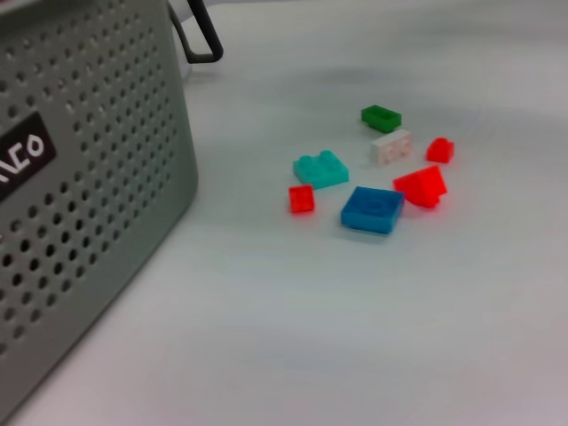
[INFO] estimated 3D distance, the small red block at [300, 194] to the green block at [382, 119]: 122mm
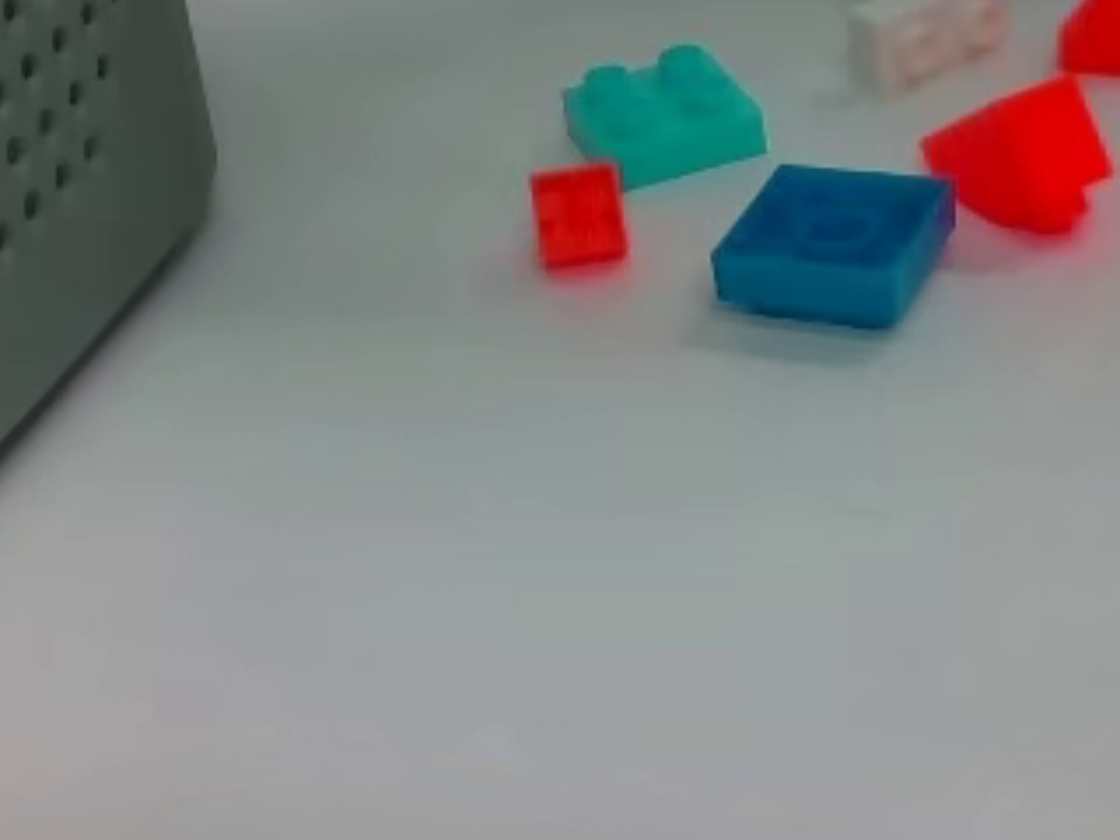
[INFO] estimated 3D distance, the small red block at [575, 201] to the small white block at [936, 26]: 89mm
